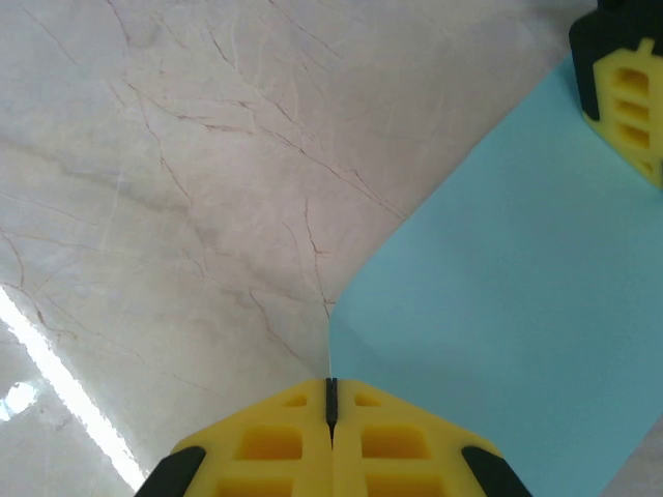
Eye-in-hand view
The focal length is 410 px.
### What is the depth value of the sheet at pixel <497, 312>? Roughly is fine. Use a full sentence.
The sheet at pixel <497, 312> sits 5 in from the camera.

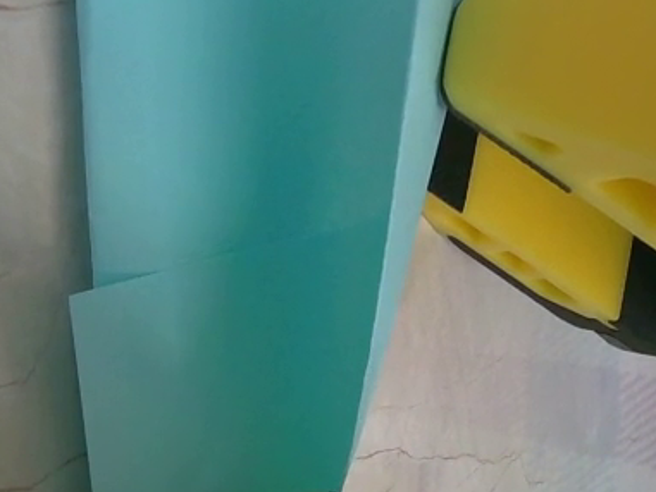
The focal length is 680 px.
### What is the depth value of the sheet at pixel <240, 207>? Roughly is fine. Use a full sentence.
The sheet at pixel <240, 207> sits 3 in from the camera.

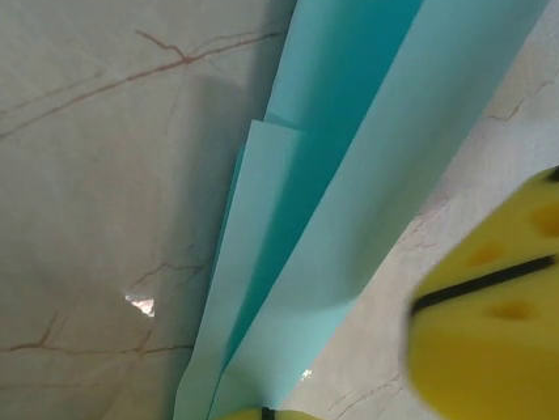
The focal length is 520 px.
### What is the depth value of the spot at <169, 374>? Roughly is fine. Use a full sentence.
The spot at <169, 374> sits 3 in from the camera.

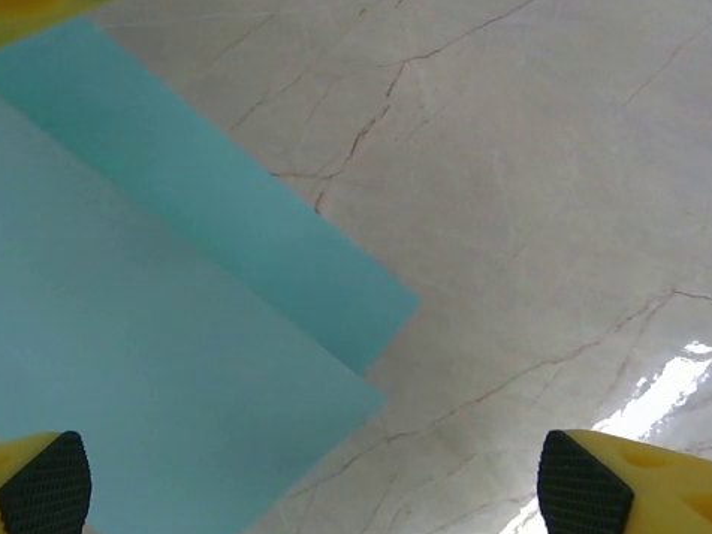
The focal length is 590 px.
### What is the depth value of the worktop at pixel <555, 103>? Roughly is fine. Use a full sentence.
The worktop at pixel <555, 103> sits 6 in from the camera.

